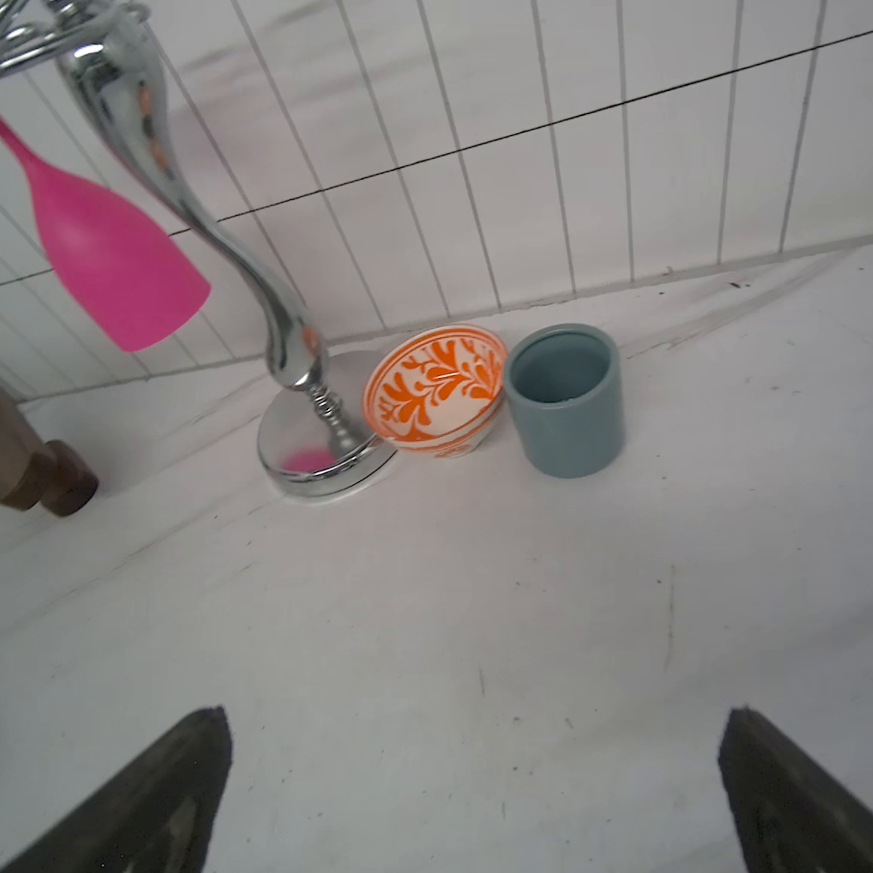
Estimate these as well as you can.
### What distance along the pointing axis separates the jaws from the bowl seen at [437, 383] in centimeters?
33.8 centimetres

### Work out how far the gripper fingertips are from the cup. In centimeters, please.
28.5 centimetres

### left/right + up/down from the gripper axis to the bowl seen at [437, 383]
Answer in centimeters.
3.4 centimetres to the left, 5.4 centimetres down

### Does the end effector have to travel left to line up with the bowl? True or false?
True

